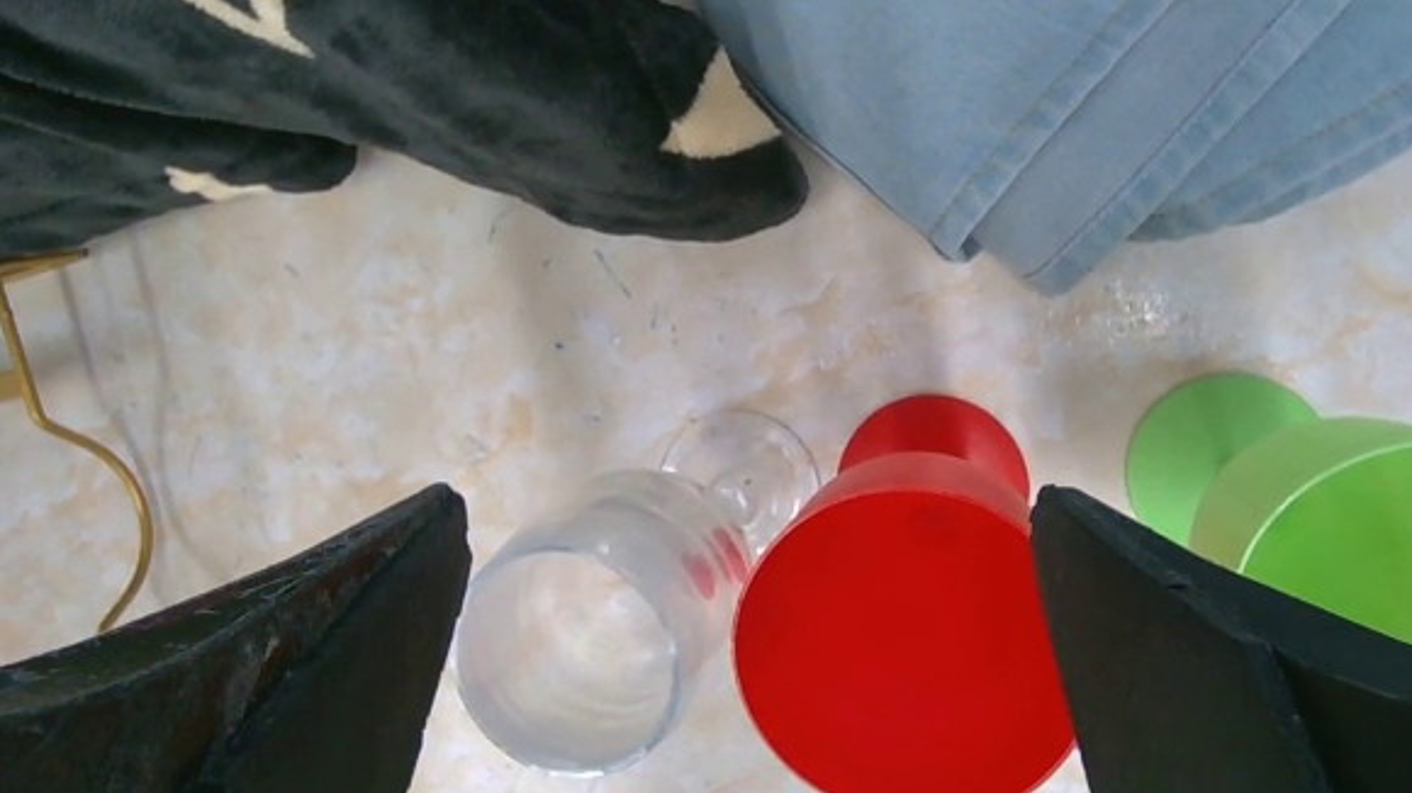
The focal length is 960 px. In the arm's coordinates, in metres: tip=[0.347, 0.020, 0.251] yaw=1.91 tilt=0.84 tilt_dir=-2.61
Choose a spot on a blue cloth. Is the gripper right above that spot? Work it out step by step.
Blue cloth: at (1079, 18)
Spot straight below the gripper: (881, 401)
Error right in the picture ≈ 0.067 m
Error up in the picture ≈ 0.133 m
Picture right, in the arm's axes = (cos(yaw), sin(yaw)) = (cos(1.91), sin(1.91)) = (-0.333, 0.943)
Picture up, in the arm's axes = (-sin(yaw), cos(yaw)) = (-0.943, -0.333)
Move = error right × picture right + error up × picture up = 0.067 × (-0.333, 0.943) + 0.133 × (-0.943, -0.333) = (-0.148, 0.019) m
Goal = tip + move = (0.347, 0.020) + (-0.148, 0.019) = (0.199, 0.039) m
Length of the move = √((-0.148)² + 0.019²) = 0.149 m
Lined up (within 0.02 m)? 0.149 ≥ 0.02, so no
